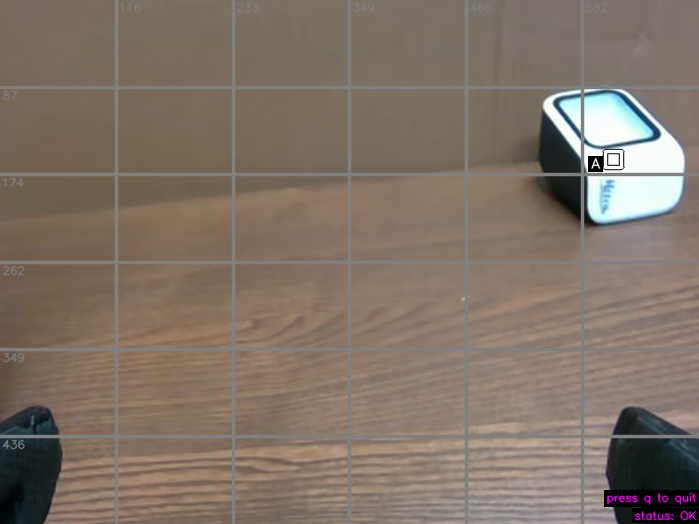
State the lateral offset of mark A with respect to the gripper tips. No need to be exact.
24 cm right
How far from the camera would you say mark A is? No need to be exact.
44 cm
